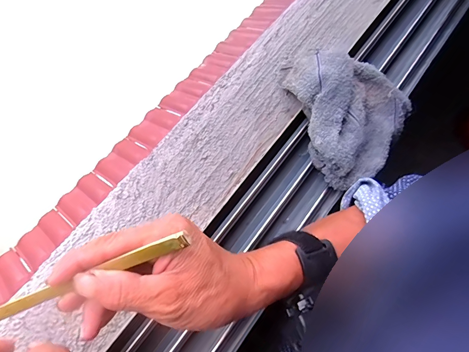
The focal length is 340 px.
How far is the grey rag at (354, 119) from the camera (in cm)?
40.0
